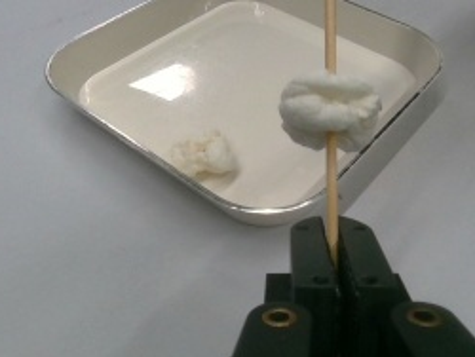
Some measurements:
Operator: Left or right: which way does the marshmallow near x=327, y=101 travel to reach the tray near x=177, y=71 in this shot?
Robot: left
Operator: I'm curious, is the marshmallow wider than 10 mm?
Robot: yes
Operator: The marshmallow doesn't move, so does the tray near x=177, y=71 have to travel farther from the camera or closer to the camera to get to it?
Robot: closer
